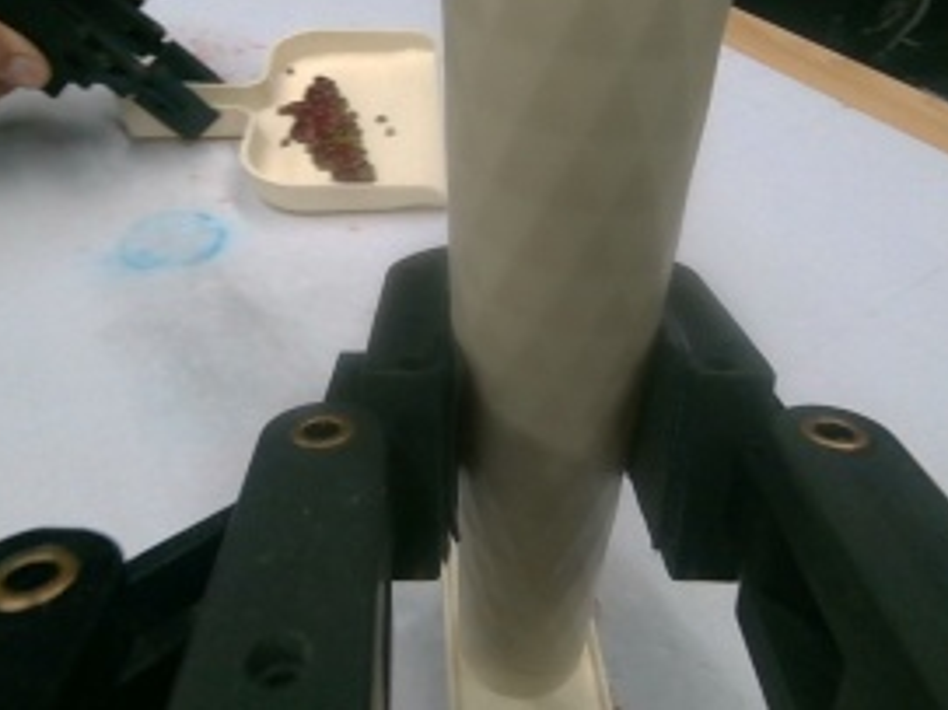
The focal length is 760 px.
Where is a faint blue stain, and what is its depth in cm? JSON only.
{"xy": [173, 239], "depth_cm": 36.1}
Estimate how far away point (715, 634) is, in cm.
21.6
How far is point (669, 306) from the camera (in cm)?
9.0
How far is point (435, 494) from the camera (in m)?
0.080
